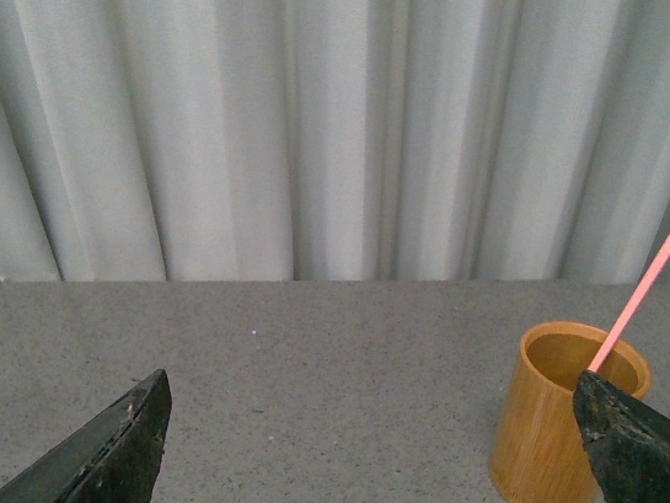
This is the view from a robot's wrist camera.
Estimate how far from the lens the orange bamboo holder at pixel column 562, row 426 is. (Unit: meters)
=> 0.314 meters
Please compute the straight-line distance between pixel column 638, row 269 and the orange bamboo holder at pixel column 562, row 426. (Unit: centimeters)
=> 44.6 centimeters
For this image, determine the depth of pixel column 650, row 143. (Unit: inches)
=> 23.0 inches
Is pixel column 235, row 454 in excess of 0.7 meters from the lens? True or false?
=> false
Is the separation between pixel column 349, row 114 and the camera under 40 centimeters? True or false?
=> false
